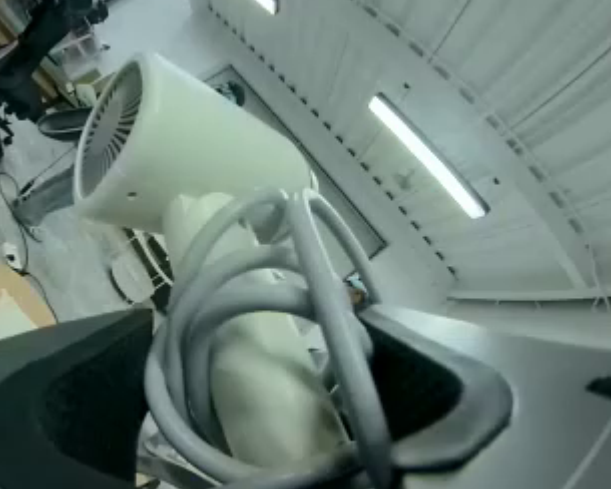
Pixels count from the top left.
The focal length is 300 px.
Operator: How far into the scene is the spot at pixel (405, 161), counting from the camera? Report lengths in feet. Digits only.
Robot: 9.7
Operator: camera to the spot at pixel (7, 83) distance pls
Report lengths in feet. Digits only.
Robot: 3.3
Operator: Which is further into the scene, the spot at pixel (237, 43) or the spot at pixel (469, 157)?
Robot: spot at pixel (237, 43)
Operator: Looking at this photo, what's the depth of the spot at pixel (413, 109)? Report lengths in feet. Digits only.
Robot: 7.6
